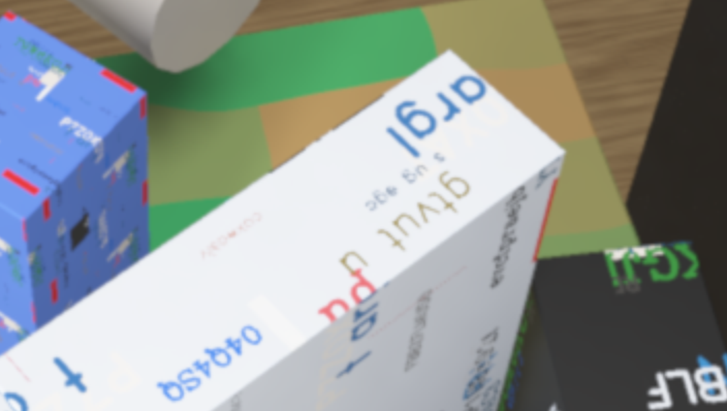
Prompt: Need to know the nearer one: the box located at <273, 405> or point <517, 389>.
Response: The box located at <273, 405>.

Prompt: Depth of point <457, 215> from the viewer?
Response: Roughly 63.6cm.

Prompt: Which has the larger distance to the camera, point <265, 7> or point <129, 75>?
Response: Point <265, 7>.

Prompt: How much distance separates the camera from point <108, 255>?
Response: Roughly 82.6cm.

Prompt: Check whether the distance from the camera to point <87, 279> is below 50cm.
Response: No.

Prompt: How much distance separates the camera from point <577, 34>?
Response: Roughly 229.3cm.

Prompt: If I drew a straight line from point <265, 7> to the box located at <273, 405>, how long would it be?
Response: Roughly 168.5cm.

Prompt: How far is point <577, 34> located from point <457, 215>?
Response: Roughly 168.2cm.

